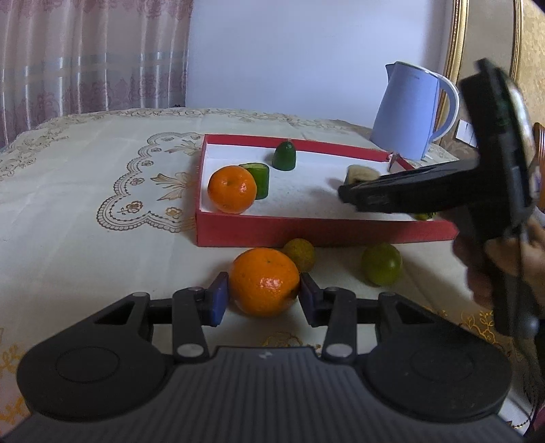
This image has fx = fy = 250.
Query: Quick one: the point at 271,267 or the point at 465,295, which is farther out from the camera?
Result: point at 465,295
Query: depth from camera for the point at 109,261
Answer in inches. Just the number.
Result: 6.5
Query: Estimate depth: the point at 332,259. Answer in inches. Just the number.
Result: 8.1
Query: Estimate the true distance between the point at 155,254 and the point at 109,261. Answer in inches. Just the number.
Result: 1.5
